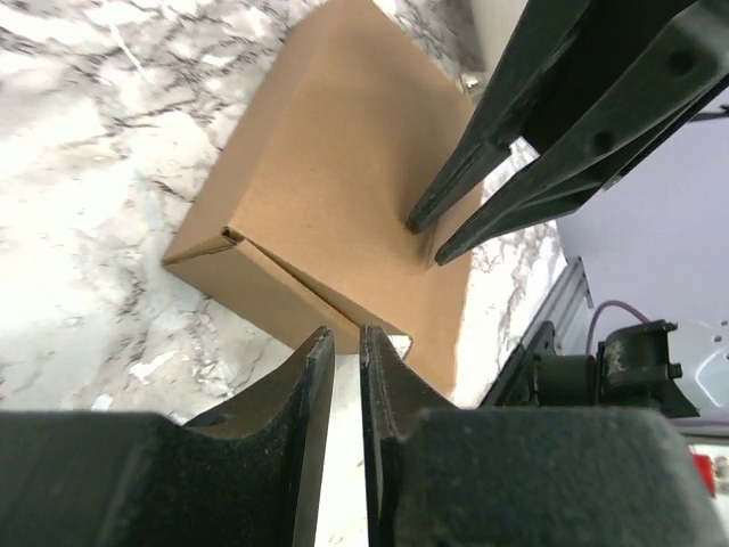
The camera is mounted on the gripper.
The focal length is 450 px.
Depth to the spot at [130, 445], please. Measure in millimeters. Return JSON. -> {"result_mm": 32}
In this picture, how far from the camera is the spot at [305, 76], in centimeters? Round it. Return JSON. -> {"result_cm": 20}
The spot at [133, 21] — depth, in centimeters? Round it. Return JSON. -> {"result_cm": 19}
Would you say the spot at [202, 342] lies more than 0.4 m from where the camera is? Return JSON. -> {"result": false}
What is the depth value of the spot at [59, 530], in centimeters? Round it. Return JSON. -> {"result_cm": 3}
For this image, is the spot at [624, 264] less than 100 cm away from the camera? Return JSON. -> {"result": true}
